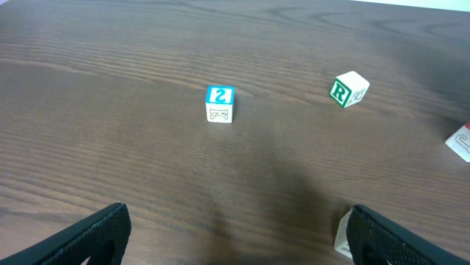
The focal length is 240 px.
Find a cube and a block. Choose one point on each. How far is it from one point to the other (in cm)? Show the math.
Cube: pixel (457, 142), depth ≈ 26.3 cm
Block: pixel (349, 87), depth ≈ 28.1 cm
Offset across the image ≈ 12.9 cm
Depth offset = 28.1 - 26.3 = 1.8 cm
Distance = √(offset across the image² + depth offset²) = √(12.9² + 1.8²) = 13.0 cm
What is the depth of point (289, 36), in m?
0.406
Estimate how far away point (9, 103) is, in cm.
28.8
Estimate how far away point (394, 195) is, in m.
0.229
